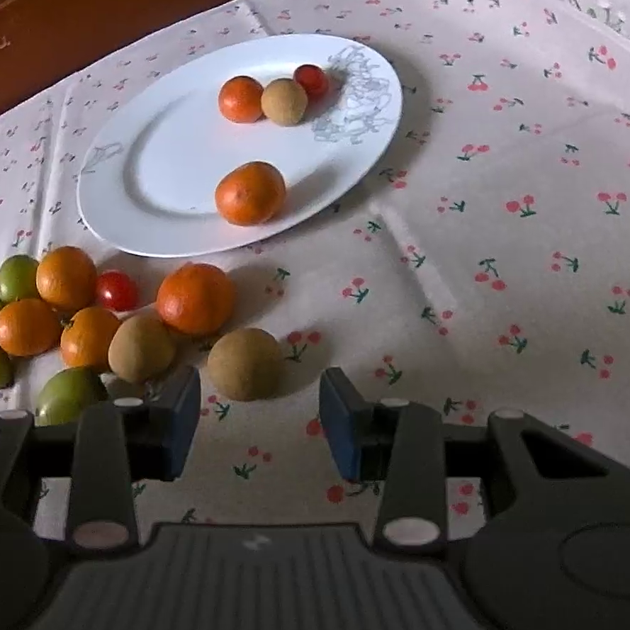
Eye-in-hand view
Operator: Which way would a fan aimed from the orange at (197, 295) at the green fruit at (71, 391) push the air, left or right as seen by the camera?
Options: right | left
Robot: left
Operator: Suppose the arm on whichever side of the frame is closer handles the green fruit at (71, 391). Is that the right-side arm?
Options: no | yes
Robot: no
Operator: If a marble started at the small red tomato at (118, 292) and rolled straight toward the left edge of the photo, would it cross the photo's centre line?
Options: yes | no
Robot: no
